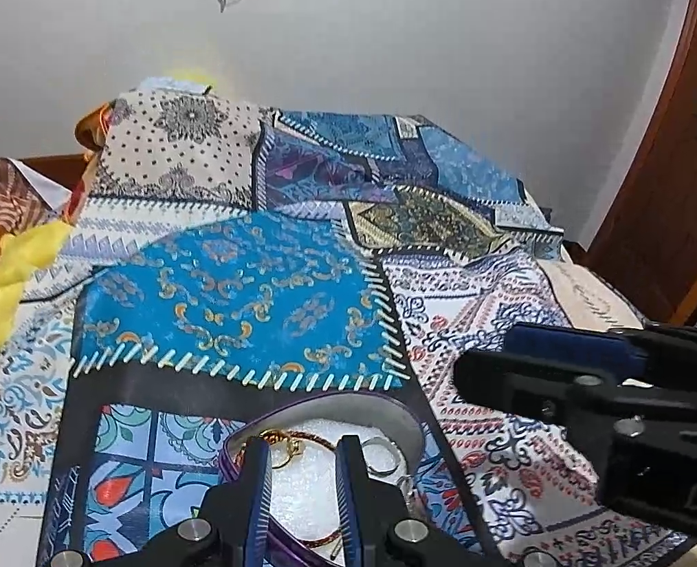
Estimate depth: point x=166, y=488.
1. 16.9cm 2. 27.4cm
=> 1
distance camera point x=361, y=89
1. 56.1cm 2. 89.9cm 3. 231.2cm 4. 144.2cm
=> 4
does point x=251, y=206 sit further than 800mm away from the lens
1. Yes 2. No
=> 2
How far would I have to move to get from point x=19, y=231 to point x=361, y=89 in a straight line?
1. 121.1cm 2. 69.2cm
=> 1
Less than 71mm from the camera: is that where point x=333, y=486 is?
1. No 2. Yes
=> 1
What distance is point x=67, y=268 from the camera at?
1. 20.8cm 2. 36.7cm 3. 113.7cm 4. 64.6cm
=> 2
